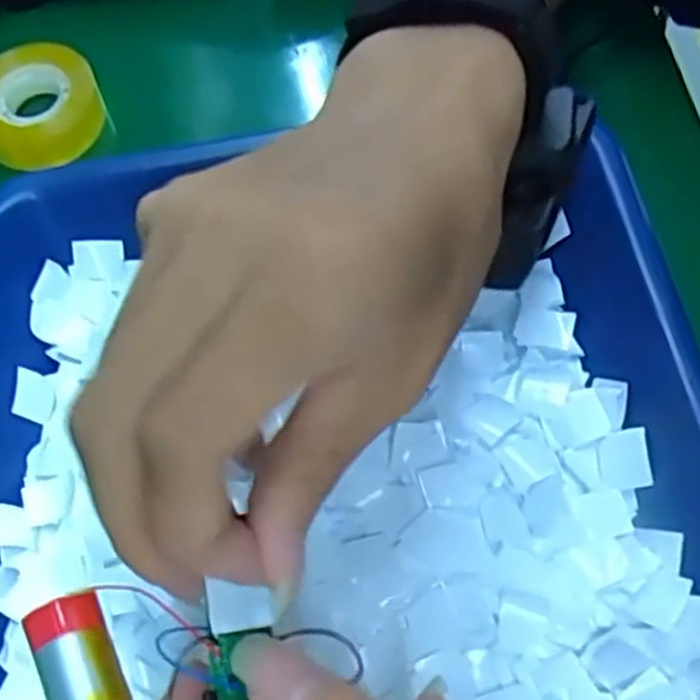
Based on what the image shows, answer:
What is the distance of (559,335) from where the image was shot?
0.30m

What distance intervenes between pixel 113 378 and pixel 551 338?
18.8 centimetres

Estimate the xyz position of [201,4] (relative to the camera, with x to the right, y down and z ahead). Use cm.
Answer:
(-7.6, -17.6, 40.7)

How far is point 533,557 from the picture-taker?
25.8 cm

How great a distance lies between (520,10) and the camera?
0.22m

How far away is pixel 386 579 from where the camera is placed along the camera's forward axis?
0.826 feet

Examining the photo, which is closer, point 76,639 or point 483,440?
point 76,639

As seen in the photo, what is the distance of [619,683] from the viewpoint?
0.796ft

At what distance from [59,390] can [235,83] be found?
0.787 feet

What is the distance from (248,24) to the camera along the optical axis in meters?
0.42

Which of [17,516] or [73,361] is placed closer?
[17,516]

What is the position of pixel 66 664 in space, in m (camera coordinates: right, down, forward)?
(-0.056, 0.062, 0.148)

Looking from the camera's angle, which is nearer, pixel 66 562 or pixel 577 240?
pixel 66 562

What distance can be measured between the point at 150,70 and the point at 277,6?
0.08m

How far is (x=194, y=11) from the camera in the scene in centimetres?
41.0

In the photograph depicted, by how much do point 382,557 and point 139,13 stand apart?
30.7cm

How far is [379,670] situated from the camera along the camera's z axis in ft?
0.79

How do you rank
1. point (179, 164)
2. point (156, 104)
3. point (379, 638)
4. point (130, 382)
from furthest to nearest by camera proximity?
point (156, 104)
point (179, 164)
point (379, 638)
point (130, 382)

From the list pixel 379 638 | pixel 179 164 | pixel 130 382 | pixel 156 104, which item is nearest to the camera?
pixel 130 382

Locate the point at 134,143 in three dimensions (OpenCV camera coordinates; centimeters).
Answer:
(-12.9, -12.4, 46.9)

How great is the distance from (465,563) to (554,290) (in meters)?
0.11

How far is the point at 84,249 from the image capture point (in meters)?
0.31

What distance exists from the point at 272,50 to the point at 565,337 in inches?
9.82
